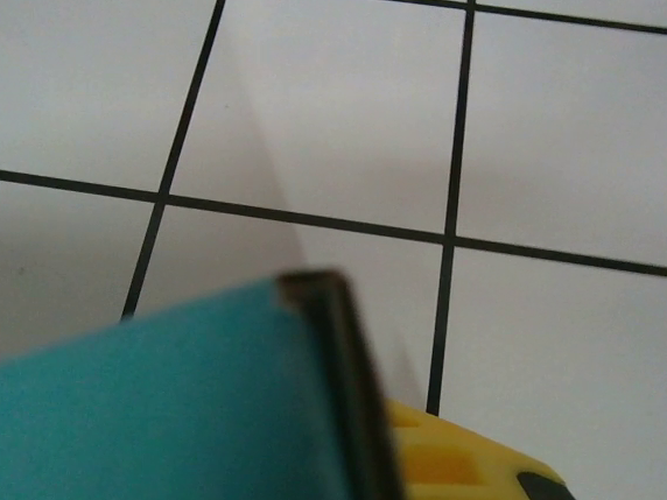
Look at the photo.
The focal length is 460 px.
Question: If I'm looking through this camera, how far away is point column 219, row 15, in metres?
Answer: 0.185 metres

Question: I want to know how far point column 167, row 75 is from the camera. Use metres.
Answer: 0.177 metres

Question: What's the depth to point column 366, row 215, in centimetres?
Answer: 15.7 centimetres

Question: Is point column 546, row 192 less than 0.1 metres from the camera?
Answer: no

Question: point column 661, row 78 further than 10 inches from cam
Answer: no

